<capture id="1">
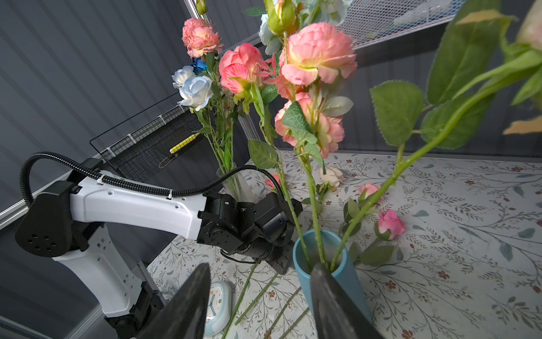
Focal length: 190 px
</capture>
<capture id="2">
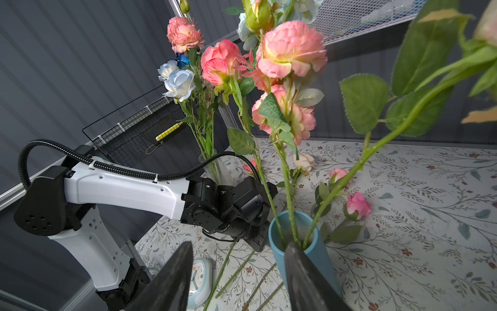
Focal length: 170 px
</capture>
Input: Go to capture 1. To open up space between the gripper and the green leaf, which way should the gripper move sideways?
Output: left
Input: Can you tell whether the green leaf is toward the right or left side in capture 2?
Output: right
